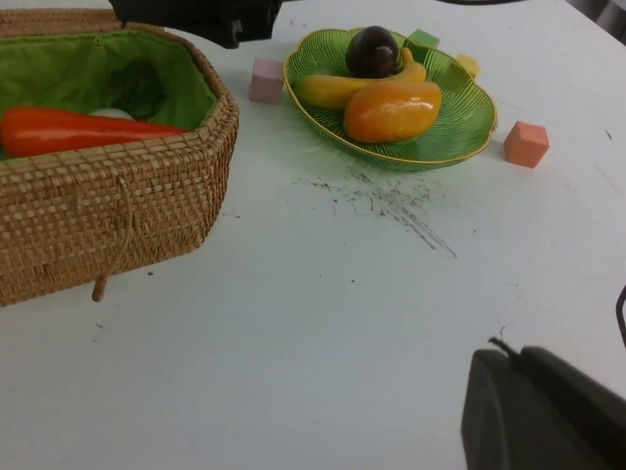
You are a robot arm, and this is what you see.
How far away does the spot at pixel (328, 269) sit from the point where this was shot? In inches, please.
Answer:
21.4 inches
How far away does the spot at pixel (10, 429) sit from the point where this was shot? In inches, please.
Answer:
14.7 inches
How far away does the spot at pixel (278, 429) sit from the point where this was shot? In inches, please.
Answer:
16.8 inches
